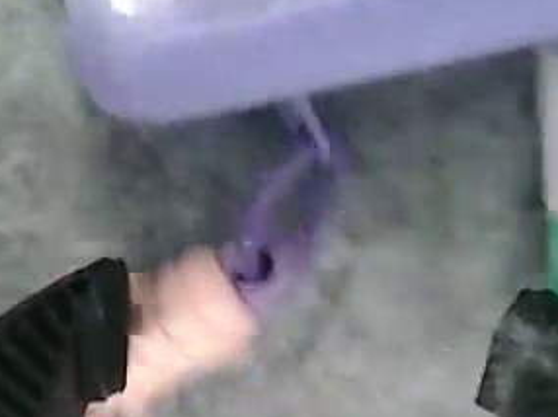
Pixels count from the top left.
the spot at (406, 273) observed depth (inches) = 5
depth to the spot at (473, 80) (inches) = 5
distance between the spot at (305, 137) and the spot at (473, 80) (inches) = 1
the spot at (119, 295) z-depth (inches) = 5
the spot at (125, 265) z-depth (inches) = 5
